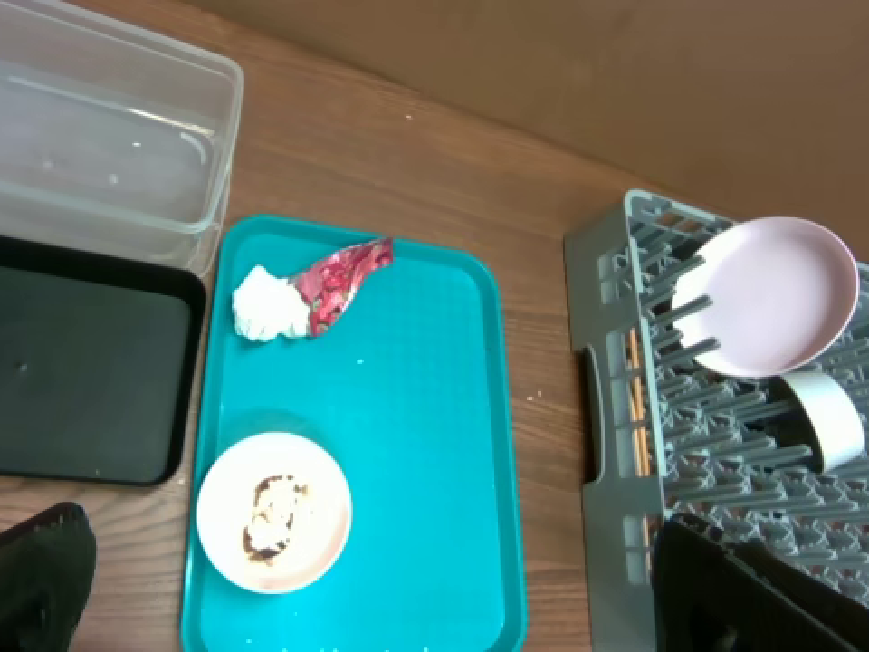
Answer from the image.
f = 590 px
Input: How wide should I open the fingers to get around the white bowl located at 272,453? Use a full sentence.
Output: The real width of the white bowl located at 272,453 is roughly 12.0 cm.
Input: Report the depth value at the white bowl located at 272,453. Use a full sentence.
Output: The distance from the camera to the white bowl located at 272,453 comes out to 48.3 cm.
